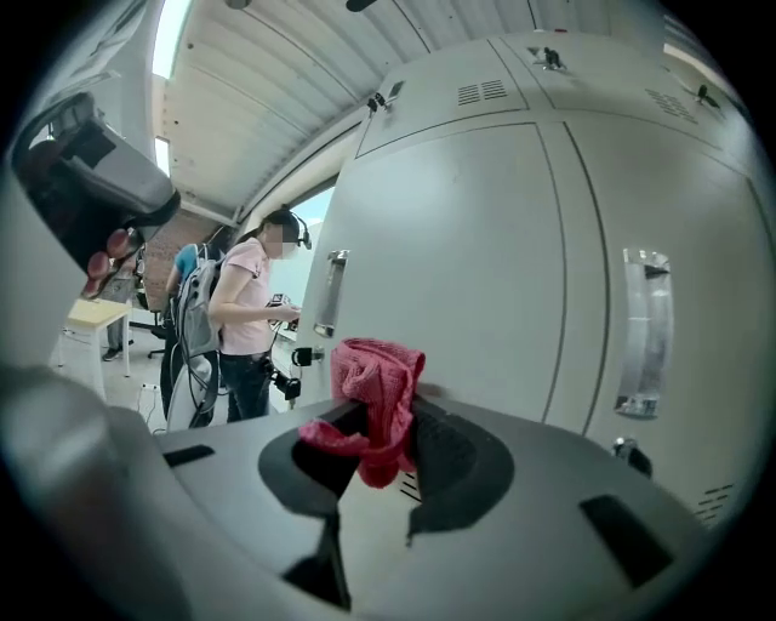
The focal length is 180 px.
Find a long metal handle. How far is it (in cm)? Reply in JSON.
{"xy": [337, 257], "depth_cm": 21.9}
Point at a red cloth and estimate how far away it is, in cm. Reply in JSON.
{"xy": [372, 371], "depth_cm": 9.5}
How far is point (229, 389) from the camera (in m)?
0.576
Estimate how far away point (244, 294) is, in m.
0.583
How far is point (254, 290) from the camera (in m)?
0.613
